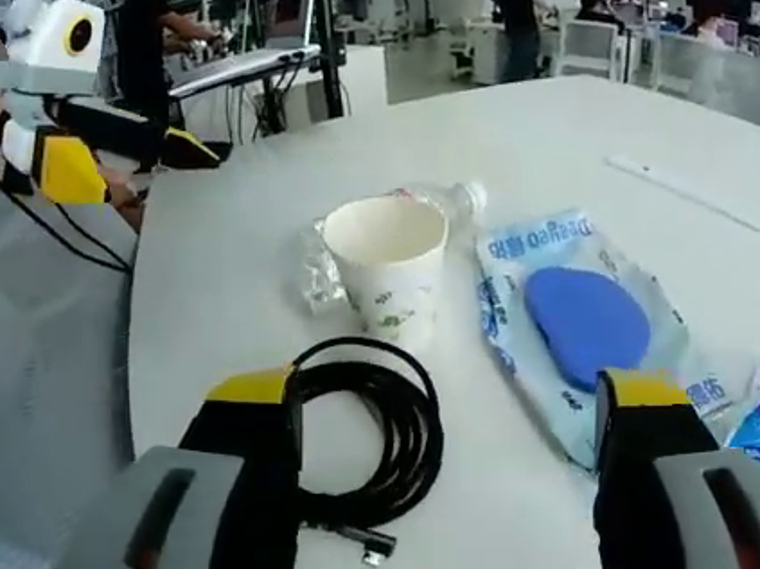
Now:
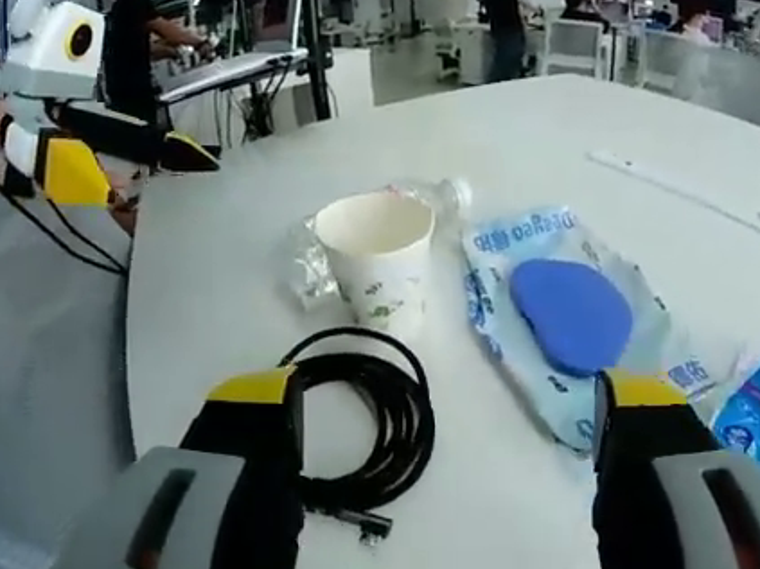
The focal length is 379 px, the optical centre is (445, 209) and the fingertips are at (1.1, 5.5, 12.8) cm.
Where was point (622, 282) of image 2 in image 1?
[640, 293]
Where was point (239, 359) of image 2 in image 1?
[242, 362]
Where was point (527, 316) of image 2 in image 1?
[542, 328]
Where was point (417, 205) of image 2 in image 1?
[430, 212]
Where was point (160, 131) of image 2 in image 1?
[161, 128]
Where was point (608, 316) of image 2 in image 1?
[624, 328]
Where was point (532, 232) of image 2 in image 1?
[548, 239]
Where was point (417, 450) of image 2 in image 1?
[424, 466]
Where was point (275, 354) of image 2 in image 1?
[281, 359]
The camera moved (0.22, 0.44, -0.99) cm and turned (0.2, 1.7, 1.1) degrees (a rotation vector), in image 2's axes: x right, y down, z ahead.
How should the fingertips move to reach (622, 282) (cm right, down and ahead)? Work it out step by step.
Match in image 1: (640, 293)
Lens distortion: too large to triangulate
Estimated depth ~ 25.5 cm
Right of the camera ~ 13.1 cm
Down from the camera ~ 5.5 cm
From the fingertips = (right, down, depth) - fingertips = (13.1, 5.5, 25.5) - (1.1, 5.5, 12.8) = (12.0, 0.0, 12.7) cm
Would closing now pinch that exact spot? no
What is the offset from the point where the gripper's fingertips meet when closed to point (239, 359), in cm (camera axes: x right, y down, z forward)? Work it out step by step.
Match in image 1: (242, 362)
Lens distortion: too large to triangulate
Estimated depth ~ 21.6 cm
Right of the camera ~ -14.0 cm
Down from the camera ~ 10.3 cm
From the fingertips = (right, down, depth) - fingertips = (-14.0, 10.3, 21.6) - (1.1, 5.5, 12.8) = (-15.1, 4.8, 8.8) cm
Would closing now pinch that exact spot? no
